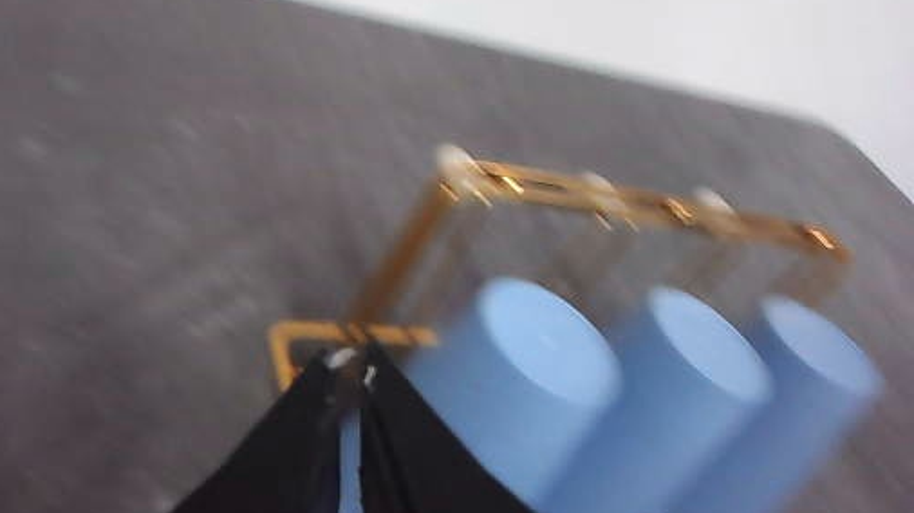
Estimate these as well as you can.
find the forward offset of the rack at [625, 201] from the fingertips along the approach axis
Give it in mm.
~220 mm
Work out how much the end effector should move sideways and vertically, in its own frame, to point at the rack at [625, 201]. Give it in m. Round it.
0.12 m to the right; 0.06 m down
